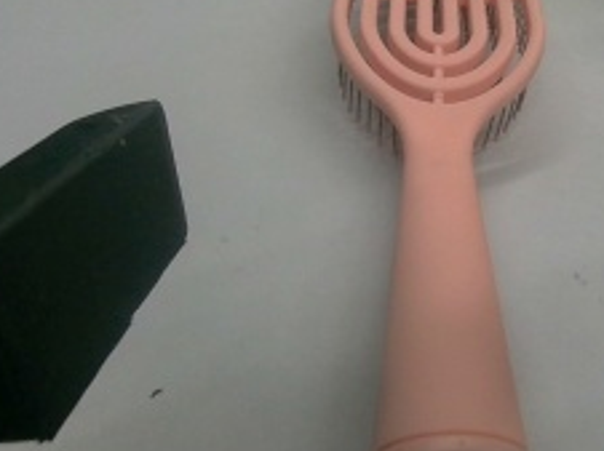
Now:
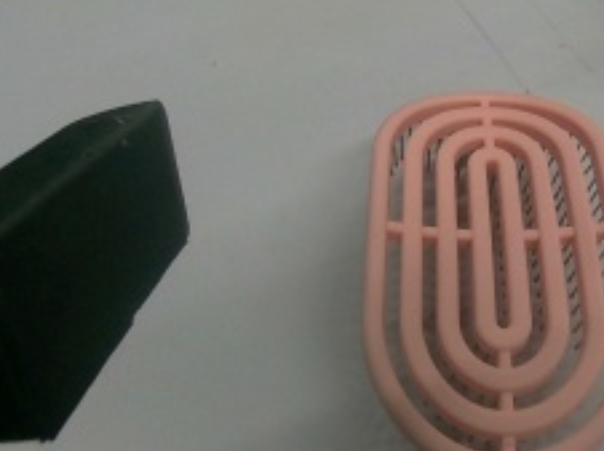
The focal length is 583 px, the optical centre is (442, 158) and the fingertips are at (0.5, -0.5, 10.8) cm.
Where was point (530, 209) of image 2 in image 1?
out of view
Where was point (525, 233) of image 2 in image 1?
out of view
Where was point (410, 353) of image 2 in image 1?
[370, 44]
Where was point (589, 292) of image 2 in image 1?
[502, 17]
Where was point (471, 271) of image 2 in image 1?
[415, 8]
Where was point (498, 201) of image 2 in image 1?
out of view
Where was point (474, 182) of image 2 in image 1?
out of view
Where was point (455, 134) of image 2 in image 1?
out of view
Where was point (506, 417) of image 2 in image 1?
[437, 81]
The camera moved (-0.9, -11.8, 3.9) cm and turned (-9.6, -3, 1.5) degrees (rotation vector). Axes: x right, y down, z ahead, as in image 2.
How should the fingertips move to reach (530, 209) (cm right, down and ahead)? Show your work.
In image 1: out of view, so can't triangulate
Depth ≈ 17.1 cm
Right of the camera = (x - centre x) * depth / focal length = (530 - 442) * 17.1 / 583 = 2.6 cm
Down from the camera = (y - centre y) * depth / focal length = (209 - 158) * 17.1 / 583 = 1.5 cm
From the fingertips = (right, down, depth) - fingertips = (2.6, 1.5, 17.1) - (0.5, -0.5, 10.8) = (2.1, 2.0, 6.3) cm
Between the fingers? no
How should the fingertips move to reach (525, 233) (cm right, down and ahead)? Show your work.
In image 1: out of view, so can't triangulate
Depth ≈ 16.3 cm
Right of the camera = (x - centre x) * depth / focal length = (525 - 442) * 16.3 / 583 = 2.3 cm
Down from the camera = (y - centre y) * depth / focal length = (233 - 158) * 16.3 / 583 = 2.1 cm
From the fingertips = (right, down, depth) - fingertips = (2.3, 2.1, 16.3) - (0.5, -0.5, 10.8) = (1.8, 2.6, 5.5) cm
Between the fingers? no
